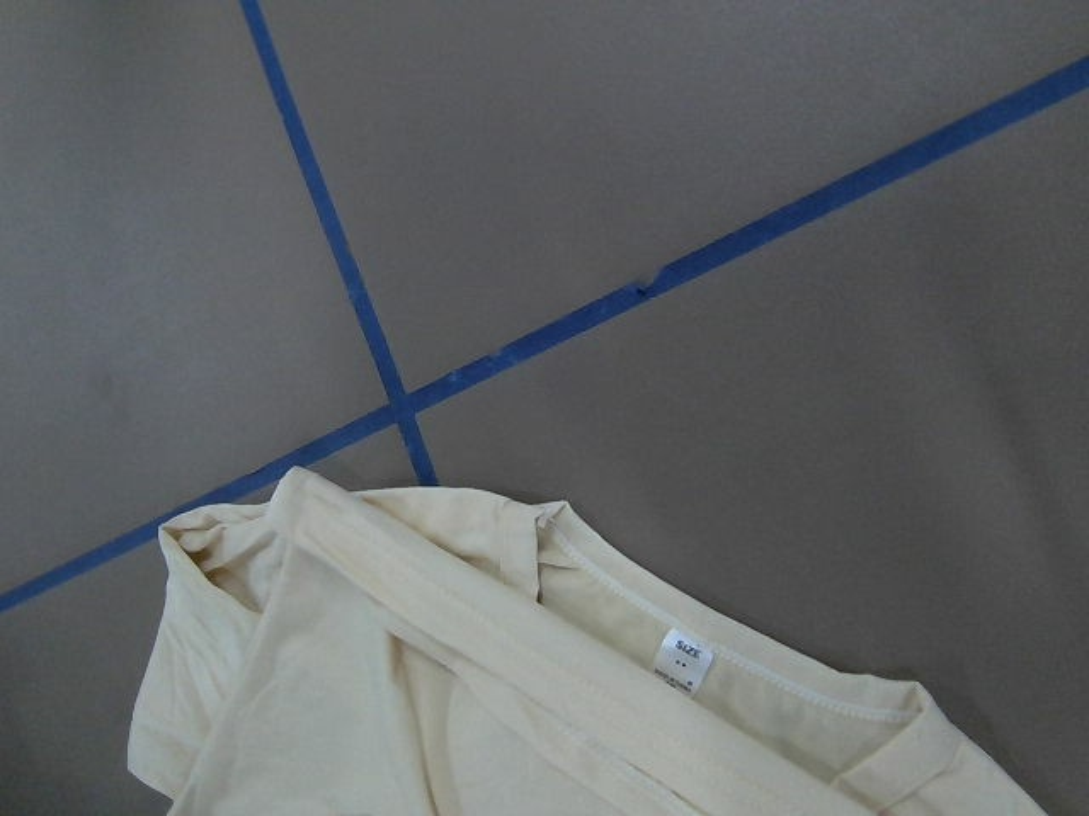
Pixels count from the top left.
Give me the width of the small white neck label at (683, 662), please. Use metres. I'd say 0.021 metres.
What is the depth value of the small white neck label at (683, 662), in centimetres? The small white neck label at (683, 662) sits about 32.0 centimetres away.
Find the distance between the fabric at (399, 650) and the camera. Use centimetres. Around 37.3 centimetres.
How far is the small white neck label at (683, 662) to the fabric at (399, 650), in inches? Somewhere around 5.4 inches.
